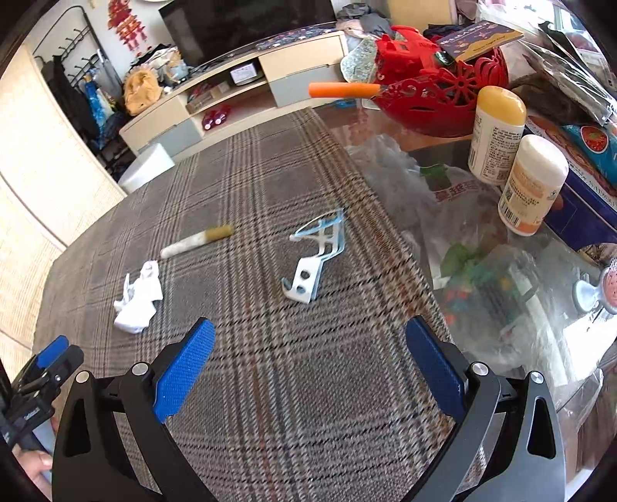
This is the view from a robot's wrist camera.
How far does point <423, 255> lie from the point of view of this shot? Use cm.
26.9 cm

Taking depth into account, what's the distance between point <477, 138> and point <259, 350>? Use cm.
27.5 cm

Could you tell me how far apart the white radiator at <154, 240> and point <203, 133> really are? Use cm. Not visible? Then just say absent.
absent

